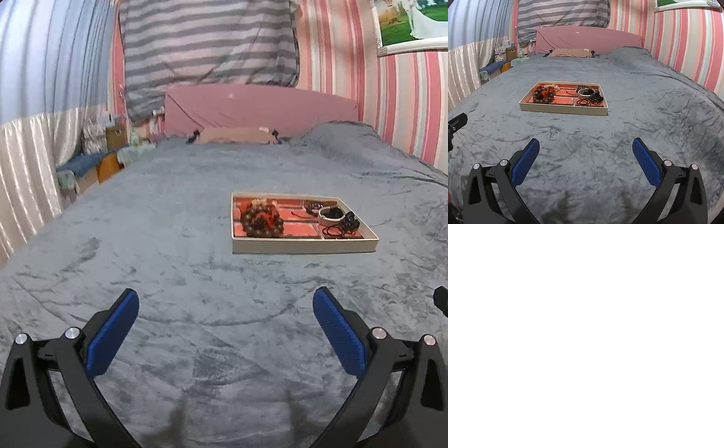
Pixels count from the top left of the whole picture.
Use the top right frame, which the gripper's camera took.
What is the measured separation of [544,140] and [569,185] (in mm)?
143

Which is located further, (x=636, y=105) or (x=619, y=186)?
(x=636, y=105)

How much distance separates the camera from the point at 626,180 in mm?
212

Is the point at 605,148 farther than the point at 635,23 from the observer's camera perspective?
No

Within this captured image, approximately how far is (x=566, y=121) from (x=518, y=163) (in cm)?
29.8

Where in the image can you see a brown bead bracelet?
(542, 96)

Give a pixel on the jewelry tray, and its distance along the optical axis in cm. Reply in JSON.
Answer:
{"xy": [563, 110], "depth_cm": 38.9}

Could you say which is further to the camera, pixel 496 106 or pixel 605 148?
pixel 496 106

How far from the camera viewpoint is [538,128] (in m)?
0.323

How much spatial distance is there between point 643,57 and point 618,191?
164.7 cm

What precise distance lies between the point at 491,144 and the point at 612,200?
0.351m

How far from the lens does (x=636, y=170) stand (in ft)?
0.767

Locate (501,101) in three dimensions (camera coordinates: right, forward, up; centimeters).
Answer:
(-40.4, 43.1, 4.5)

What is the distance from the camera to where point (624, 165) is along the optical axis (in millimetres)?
249

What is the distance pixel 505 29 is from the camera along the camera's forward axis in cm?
143.9

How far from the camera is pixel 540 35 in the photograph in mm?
1620

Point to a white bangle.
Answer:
(583,93)

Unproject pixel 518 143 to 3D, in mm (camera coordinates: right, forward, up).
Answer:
(-185, 266, -89)

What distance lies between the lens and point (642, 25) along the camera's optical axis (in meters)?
1.519

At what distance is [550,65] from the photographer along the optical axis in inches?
39.83

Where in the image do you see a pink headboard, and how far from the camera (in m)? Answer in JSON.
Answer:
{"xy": [588, 38], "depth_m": 1.685}
